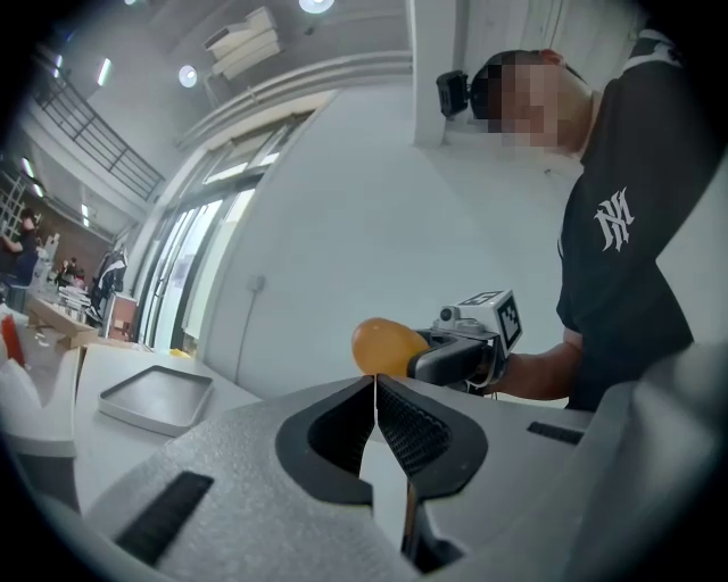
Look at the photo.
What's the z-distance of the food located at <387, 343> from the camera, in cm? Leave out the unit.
15.7
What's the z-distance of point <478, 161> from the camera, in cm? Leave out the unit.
91.0
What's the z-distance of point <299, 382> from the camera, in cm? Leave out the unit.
69.5
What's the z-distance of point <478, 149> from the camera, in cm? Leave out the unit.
95.1
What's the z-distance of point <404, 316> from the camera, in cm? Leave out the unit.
71.8
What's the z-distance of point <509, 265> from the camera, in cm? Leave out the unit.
70.2
